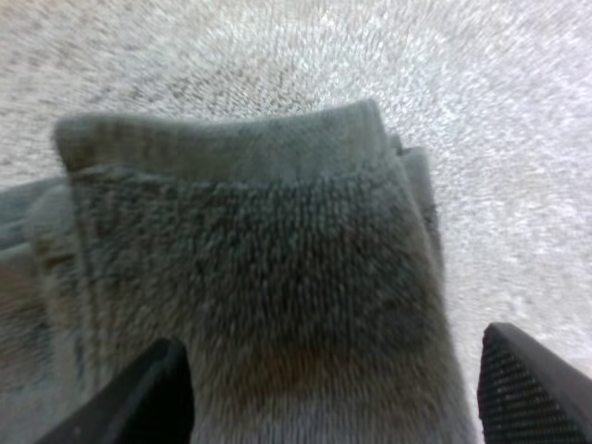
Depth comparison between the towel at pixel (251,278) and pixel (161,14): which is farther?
Pixel (161,14) is deeper.

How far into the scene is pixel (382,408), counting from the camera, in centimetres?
Depth: 12.5cm.

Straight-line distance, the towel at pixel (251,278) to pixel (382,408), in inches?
Roughly 1.6in in a straight line.

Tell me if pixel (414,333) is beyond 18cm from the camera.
No

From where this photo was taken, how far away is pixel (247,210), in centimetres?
The depth is 11.8cm.

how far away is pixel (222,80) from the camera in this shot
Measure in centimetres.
I'd estimate 18.9cm.

